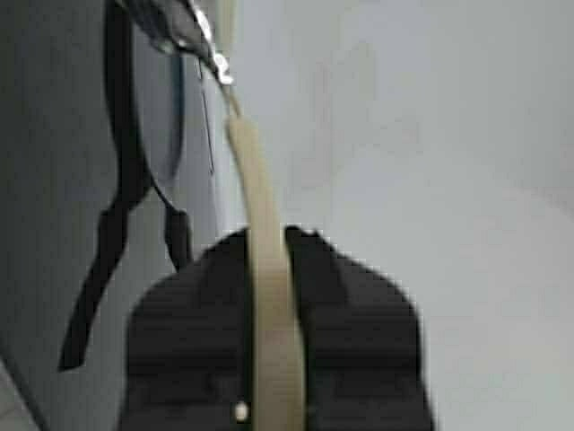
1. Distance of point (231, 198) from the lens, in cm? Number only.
94.5
